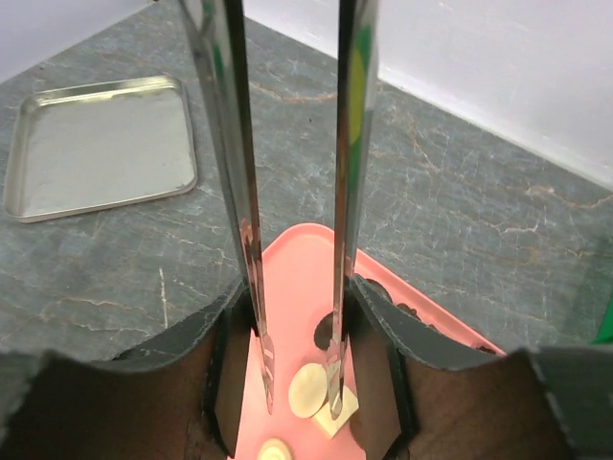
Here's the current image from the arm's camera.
[request] Along the approach direction, how far is the pink tray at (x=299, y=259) past the fingertips?
A. 8.9 cm
B. 12.5 cm
[reply] B
